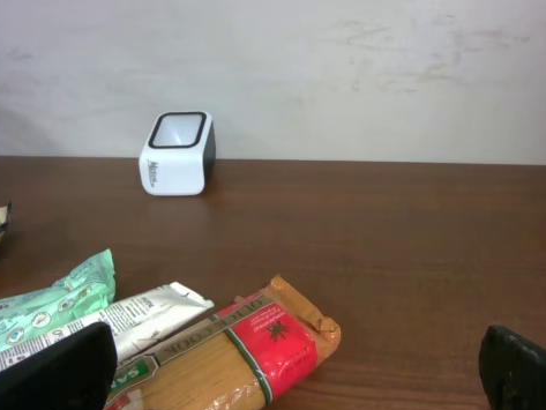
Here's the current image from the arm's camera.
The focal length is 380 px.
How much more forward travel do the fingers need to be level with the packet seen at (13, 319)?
5.9 in
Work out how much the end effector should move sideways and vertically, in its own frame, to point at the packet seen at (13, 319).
Left 8.6 in / down 4.9 in
